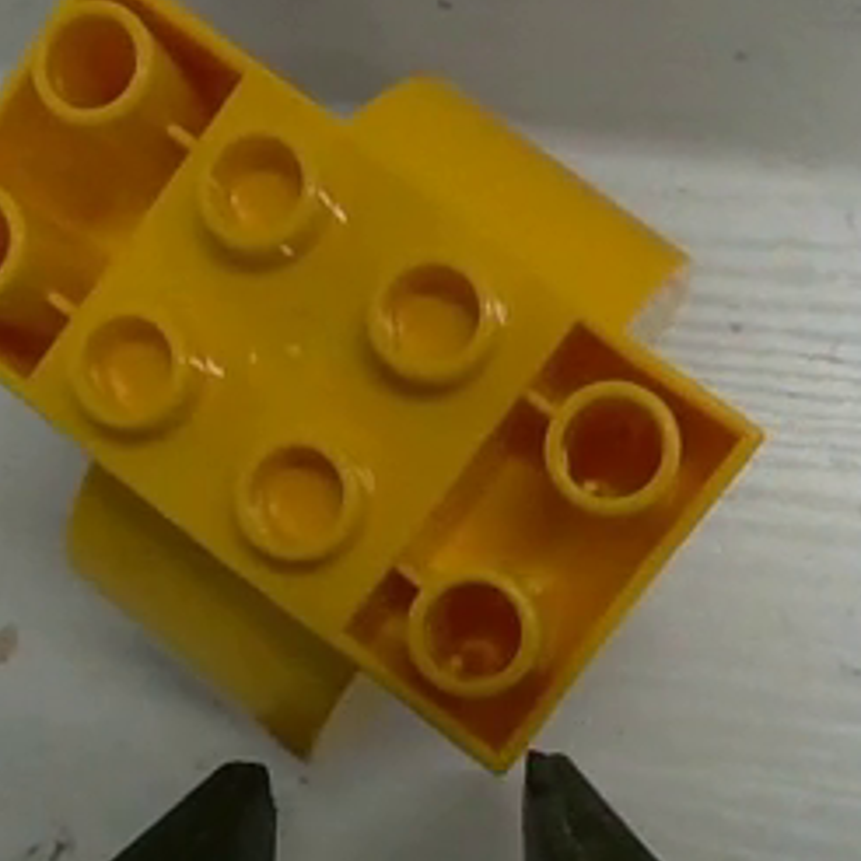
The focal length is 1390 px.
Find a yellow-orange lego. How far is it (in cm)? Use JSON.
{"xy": [393, 453], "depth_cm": 10.0}
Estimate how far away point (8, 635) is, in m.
0.17
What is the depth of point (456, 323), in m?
0.10
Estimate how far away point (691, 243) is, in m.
0.17
